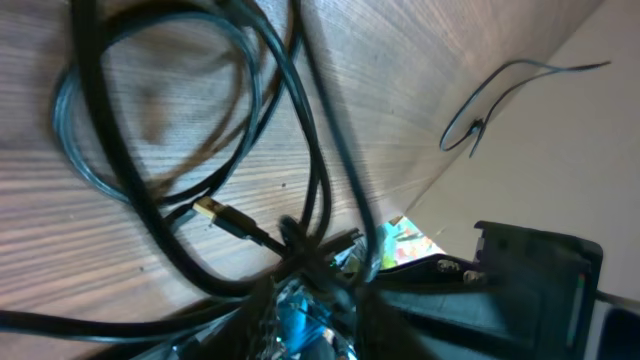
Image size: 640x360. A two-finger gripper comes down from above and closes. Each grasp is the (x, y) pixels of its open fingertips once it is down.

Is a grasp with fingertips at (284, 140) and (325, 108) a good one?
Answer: Yes

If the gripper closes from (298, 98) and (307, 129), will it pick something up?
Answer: No

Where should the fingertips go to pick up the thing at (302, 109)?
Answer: [[281, 128], [324, 102]]

